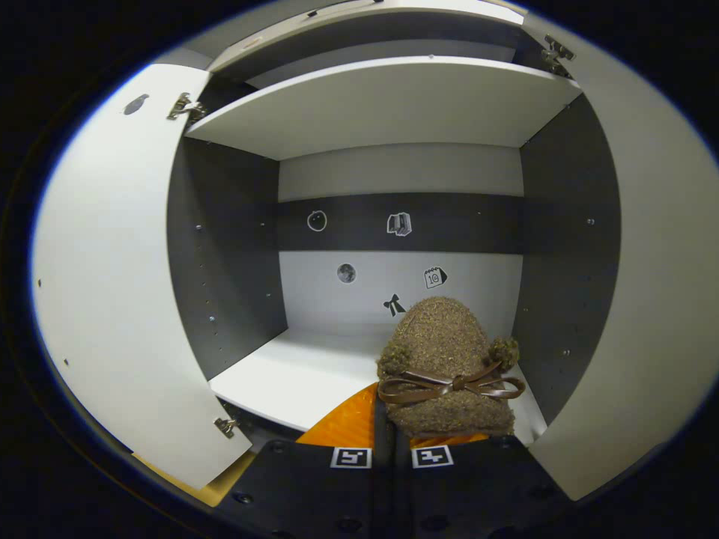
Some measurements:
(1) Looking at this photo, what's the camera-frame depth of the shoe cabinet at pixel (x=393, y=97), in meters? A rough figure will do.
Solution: 0.23
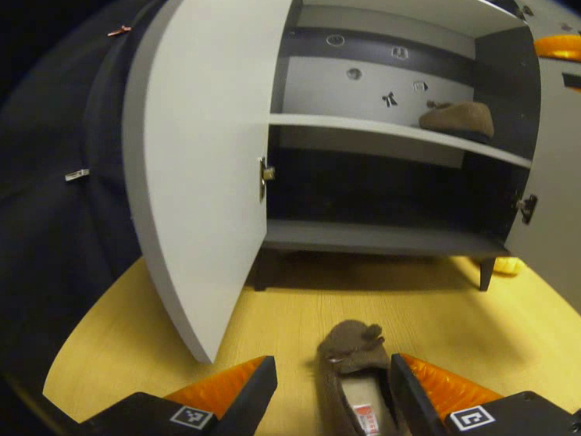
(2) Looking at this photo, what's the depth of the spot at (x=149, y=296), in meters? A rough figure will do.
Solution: 0.41
